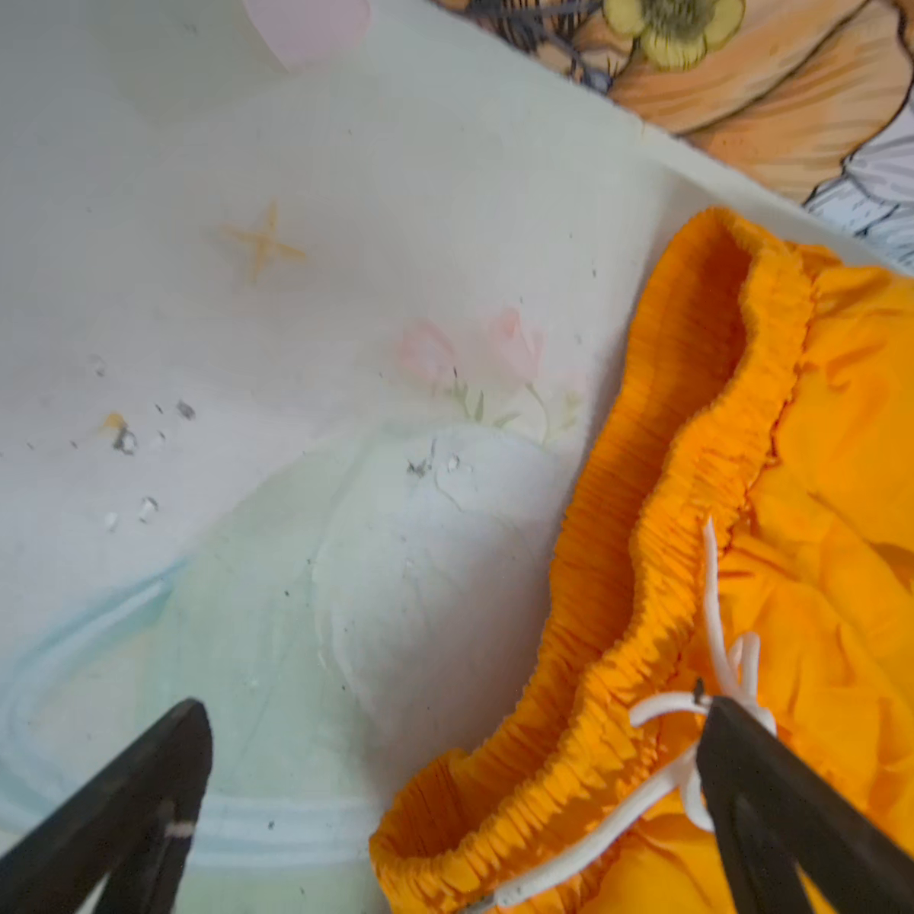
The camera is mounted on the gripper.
[request] How far ahead of the fingertips is the white drawstring seen at (717, 610), measured along the gripper's pointing direction?
[reply] The axial distance from the jaws to the white drawstring seen at (717, 610) is 7.8 centimeters.
[request] How far across, left or right, is the white drawstring seen at (717, 610) from the jaws?
[reply] The lateral move that lines the hand up with the white drawstring seen at (717, 610) is 9.6 centimeters right.
